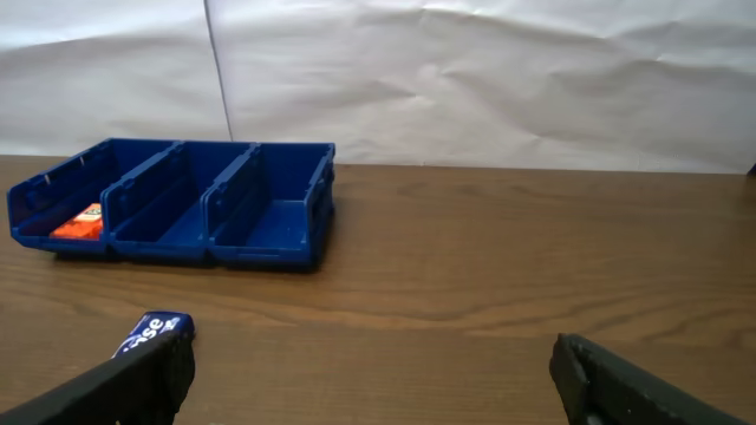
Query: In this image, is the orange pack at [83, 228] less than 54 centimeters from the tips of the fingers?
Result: yes
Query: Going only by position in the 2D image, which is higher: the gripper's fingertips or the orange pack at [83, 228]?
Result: the orange pack at [83, 228]
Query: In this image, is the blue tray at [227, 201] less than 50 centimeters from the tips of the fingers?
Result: yes
